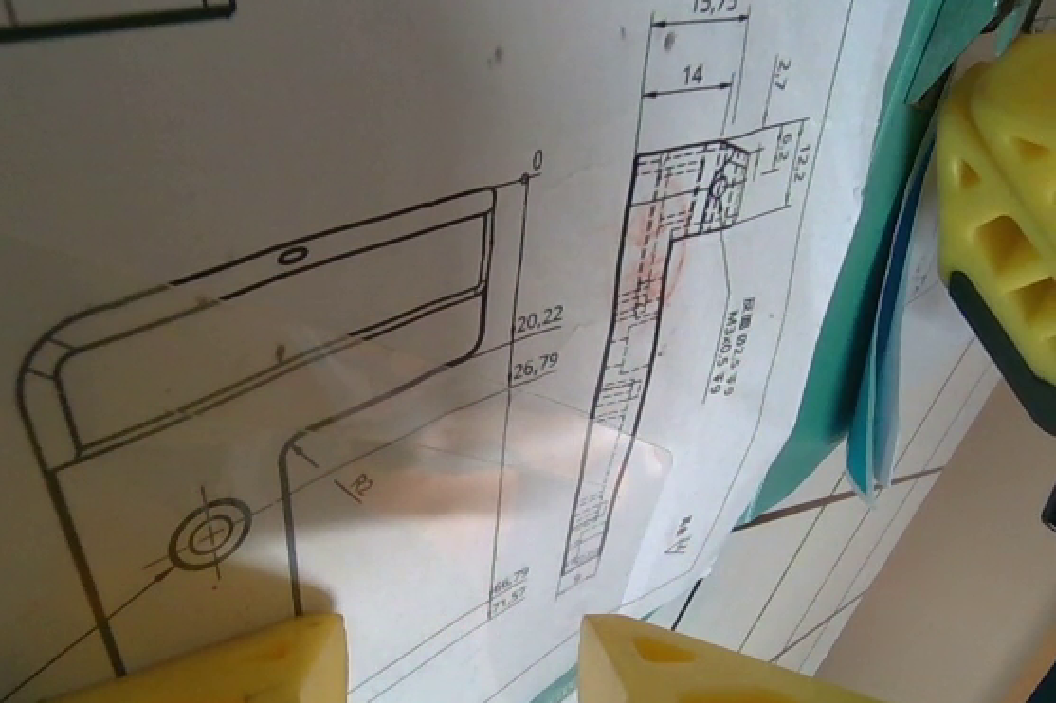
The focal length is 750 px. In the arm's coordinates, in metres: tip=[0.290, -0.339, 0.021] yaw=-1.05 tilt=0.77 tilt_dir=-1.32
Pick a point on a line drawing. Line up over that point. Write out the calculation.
Line drawing: at (317, 389)
Where the gripper would land: (409, 602)
Error right in the image ≈ -0.008 m
Error up in the image ≈ 0.039 m
Image right, in the arm's axes = (cos(yaw), sin(yaw)) = (cos(-1.05), sin(-1.05)) = (0.498, -0.867)
Image up, in the arm's axes = (-sin(yaw), cos(yaw)) = (0.867, 0.498)
Move = error right · image right + error up · image up = -0.008 · (0.498, -0.867) + 0.039 · (0.867, 0.498) = (0.030, 0.026) m
Target = tip + move = (0.290, -0.339) + (0.030, 0.026) = (0.320, -0.313) m
Length of the move = √(0.030² + 0.026²) = 0.040 m
Lined up before moving (within 0.02 m)? 0.040 ≥ 0.02, so no
